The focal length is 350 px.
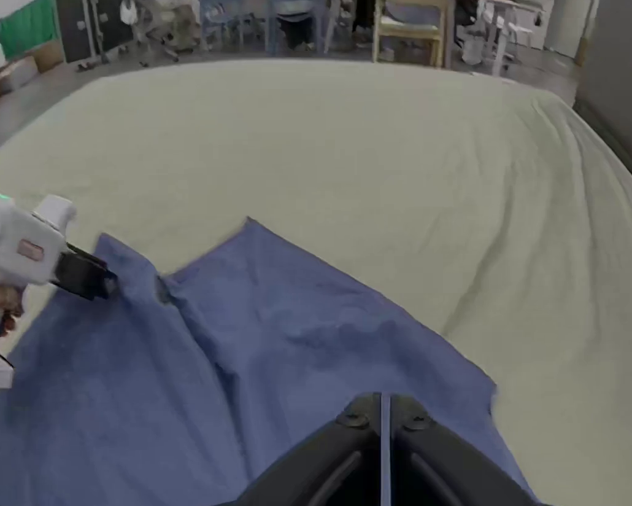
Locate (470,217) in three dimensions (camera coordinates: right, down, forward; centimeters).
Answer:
(22.3, -5.3, 46.9)

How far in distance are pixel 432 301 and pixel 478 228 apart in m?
0.15

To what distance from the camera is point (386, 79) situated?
0.94 metres

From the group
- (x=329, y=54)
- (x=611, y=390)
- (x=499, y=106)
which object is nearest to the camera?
(x=611, y=390)

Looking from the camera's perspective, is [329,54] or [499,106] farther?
[329,54]

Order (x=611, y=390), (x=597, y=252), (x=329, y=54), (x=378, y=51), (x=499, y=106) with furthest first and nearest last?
1. (x=329, y=54)
2. (x=378, y=51)
3. (x=499, y=106)
4. (x=597, y=252)
5. (x=611, y=390)

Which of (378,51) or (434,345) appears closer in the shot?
(434,345)

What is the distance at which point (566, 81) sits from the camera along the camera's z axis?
298.5 cm

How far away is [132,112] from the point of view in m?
0.88

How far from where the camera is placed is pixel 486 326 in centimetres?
34.1

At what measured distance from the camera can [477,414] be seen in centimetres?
27.1

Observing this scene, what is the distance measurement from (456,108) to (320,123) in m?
0.35

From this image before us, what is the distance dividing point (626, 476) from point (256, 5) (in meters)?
3.88

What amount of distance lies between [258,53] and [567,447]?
3900 mm

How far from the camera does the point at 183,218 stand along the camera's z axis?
19.80 inches

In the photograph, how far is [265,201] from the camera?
1.709 ft

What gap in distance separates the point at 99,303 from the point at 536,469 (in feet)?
1.67

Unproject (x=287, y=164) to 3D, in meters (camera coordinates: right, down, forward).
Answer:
(-0.052, -0.152, 0.594)

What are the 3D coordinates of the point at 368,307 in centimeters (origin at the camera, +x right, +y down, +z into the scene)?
(5.5, 5.7, 36.2)

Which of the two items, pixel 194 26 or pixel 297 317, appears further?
pixel 194 26

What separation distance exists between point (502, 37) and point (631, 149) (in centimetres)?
236.5

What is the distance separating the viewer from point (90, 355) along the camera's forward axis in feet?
1.13

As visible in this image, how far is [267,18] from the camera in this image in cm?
251.4
